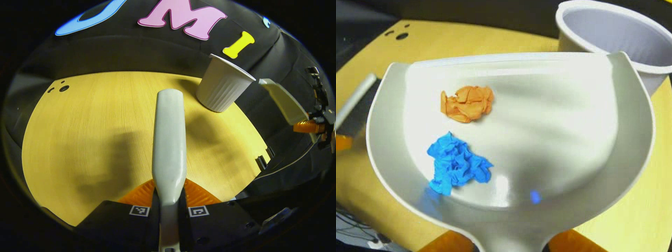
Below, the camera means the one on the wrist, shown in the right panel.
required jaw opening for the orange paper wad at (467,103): 43 mm
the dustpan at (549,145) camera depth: 165 mm
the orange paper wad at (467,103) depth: 175 mm
